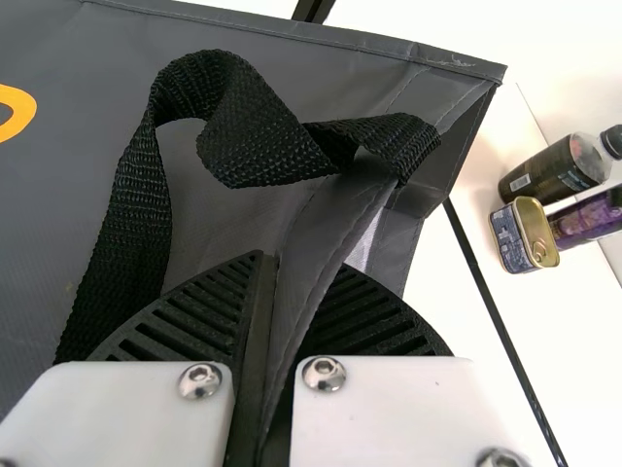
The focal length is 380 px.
[request] Does a 2in opening suffice to grasp the can located at [521, 229] across its width?
A: No
B: Yes
[reply] A
